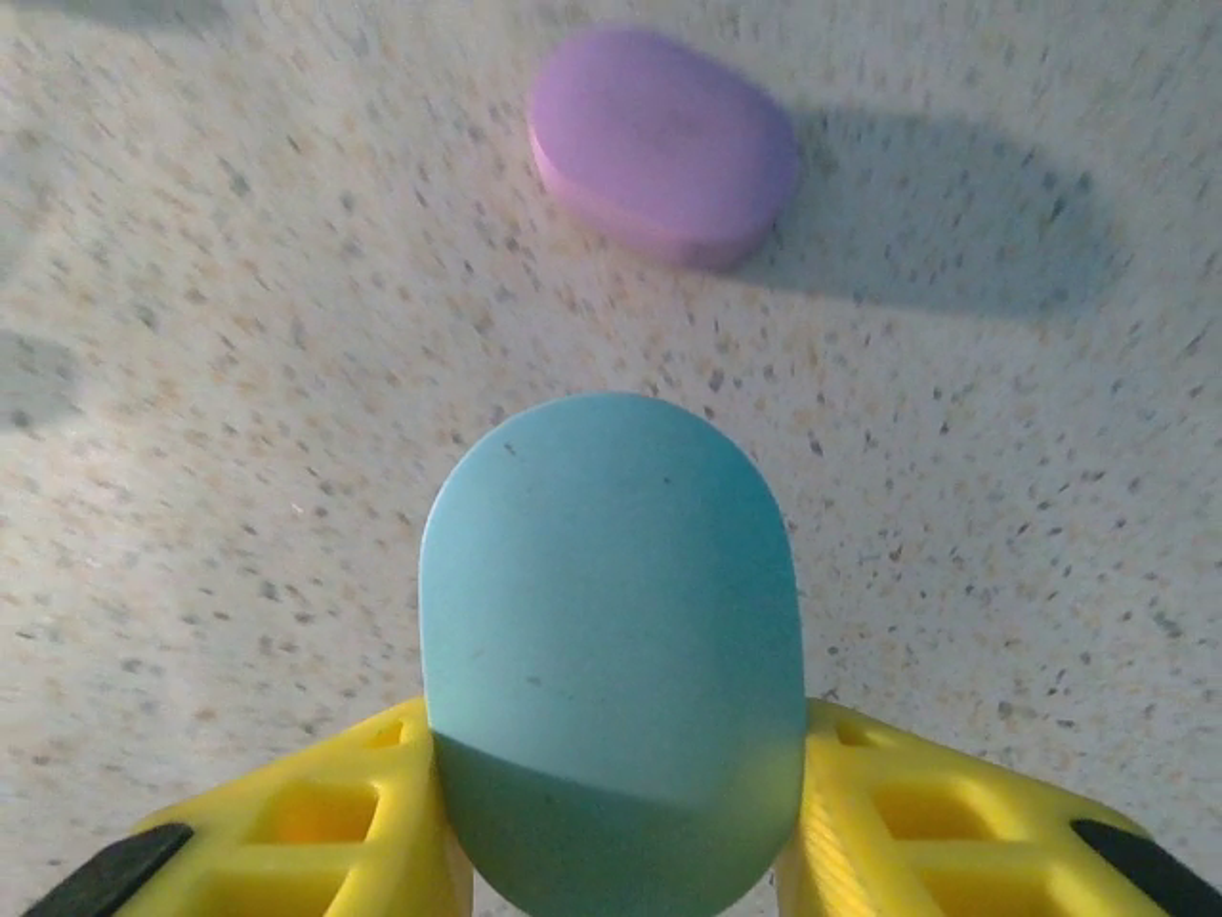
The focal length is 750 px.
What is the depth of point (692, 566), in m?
0.077
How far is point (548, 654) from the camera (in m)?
0.077
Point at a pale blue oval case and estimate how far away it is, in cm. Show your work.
Pixel: (613, 631)
Endpoints: (425, 670), (800, 645)
Size in the image = √((800 − 425)² + (670 − 645)²) = 376 px
Actual size ≈ 3.9 cm
Distance from the camera = focal length × actual size ÷ size in the image = 750 × 3.9 ÷ 376 = 7.8 cm
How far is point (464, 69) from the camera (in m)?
0.183
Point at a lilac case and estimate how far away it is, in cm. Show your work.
Pixel: (673, 153)
Endpoints: (534, 85), (780, 208)
Size in the image = √((780 − 534)² + (208 − 85)²) = 275 px
Actual size ≈ 5.8 cm
Distance from the camera = focal length × actual size ÷ size in the image = 750 × 5.8 ÷ 275 = 15.8 cm
